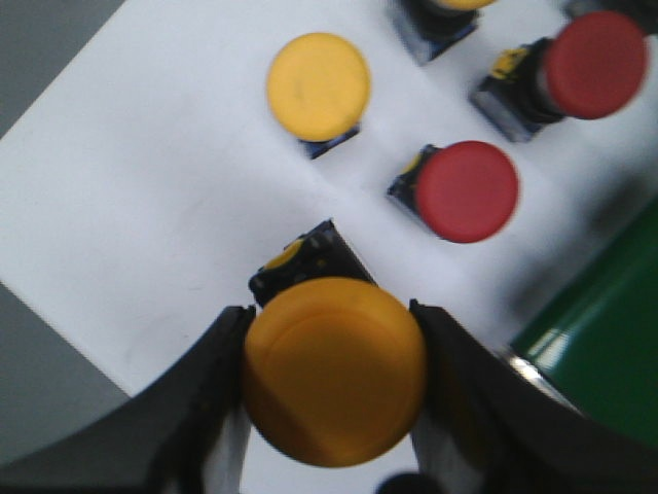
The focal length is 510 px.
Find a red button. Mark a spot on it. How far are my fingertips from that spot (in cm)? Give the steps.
Where the fingertips would meet: at (328, 370), depth ≈ 11.6 cm
Red button: at (467, 189), depth ≈ 18.8 cm
Ahead = object depth - fingertip depth = 18.8 - 11.6 = 7.2 cm
Right of the fingertips ≈ 5.1 cm
Down from the fingertips ≈ -4.6 cm
Straight-line distance = √(ahead² + right² + down²) = √(7.2² + 5.1² + (-4.6)²) = 10.0 cm
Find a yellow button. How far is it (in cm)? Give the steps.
Position in the image: (319, 79)
Edge pixels: (318, 33), (318, 140)
Size in pixels = 140 - 33 = 107 px
Physical size ≈ 3.8 cm
Distance from the camera = focal length · physical size / size in pixels = 510 · 3.8 / 107 = 18.1 cm
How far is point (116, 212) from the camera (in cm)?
26.1
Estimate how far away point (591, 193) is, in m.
0.27
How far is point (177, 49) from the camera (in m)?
0.26
